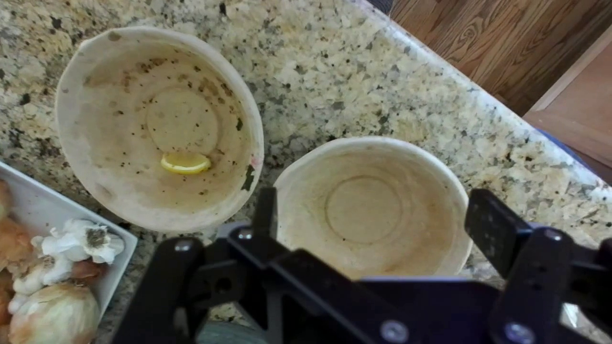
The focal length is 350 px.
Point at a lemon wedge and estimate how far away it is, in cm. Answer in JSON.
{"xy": [185, 163], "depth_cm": 39.8}
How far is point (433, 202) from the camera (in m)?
0.37
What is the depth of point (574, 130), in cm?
99.7
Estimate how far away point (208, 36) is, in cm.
36.3
